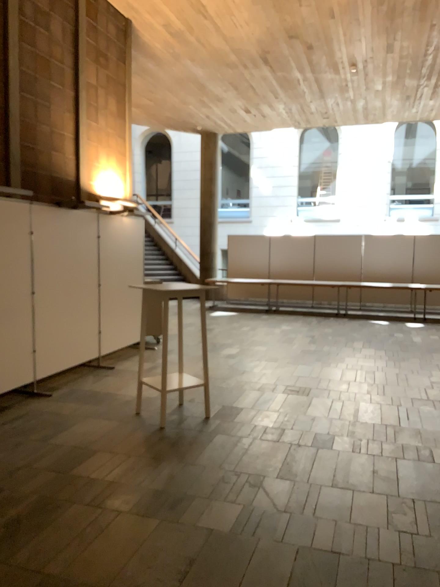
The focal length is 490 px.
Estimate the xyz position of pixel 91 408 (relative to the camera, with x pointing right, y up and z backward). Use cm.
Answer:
(-116, -110, -449)

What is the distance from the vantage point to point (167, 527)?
2648 millimetres

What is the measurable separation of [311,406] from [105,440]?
6.29 ft

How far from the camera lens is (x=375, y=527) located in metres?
2.67

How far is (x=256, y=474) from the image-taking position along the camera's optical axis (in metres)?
3.26

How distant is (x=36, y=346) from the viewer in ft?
16.4

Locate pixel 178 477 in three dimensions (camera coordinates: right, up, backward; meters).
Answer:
(-0.26, -1.24, -3.21)

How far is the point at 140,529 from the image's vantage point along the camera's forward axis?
2625 millimetres

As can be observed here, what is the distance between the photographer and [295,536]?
8.44 feet

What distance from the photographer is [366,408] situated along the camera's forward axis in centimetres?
453

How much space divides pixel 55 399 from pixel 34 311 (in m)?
0.90

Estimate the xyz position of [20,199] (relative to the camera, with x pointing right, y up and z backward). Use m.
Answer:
(-1.94, 0.85, -4.80)

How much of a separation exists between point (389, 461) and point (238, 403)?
154 centimetres

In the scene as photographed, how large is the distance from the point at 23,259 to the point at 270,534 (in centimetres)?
348

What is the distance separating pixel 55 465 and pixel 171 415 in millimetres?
1233

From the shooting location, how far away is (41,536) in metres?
2.56

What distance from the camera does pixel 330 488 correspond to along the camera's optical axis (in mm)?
3088
